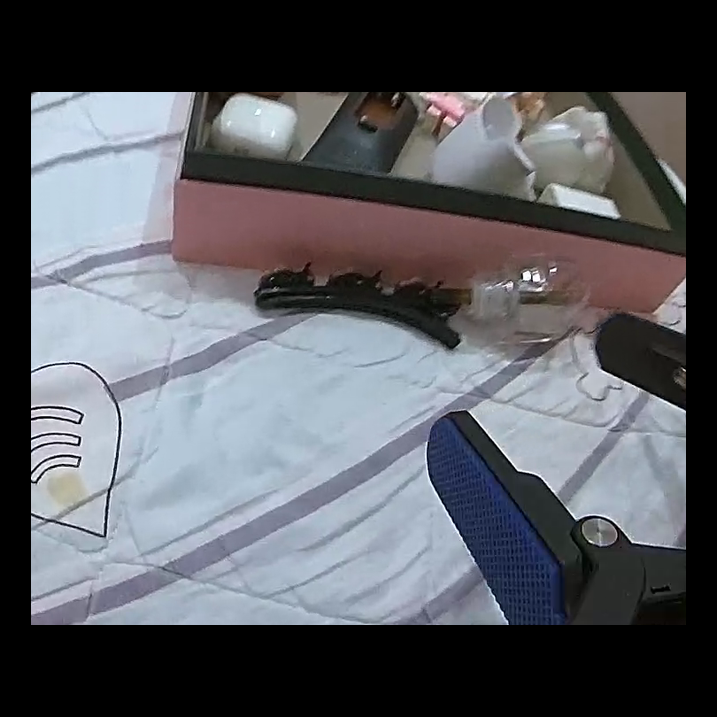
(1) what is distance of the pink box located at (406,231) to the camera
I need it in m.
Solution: 0.224 m.
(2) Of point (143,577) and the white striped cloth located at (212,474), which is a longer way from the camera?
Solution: The white striped cloth located at (212,474).
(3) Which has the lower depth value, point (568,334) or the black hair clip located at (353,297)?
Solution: The black hair clip located at (353,297).
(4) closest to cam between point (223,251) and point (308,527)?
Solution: Point (308,527).
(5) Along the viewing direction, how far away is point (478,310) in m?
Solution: 0.238 m.
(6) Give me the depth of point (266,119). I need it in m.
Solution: 0.256 m.
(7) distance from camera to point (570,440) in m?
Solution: 0.237 m.
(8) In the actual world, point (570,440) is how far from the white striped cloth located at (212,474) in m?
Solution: 0.158 m.
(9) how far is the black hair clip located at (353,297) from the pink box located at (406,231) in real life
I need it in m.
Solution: 0.036 m.
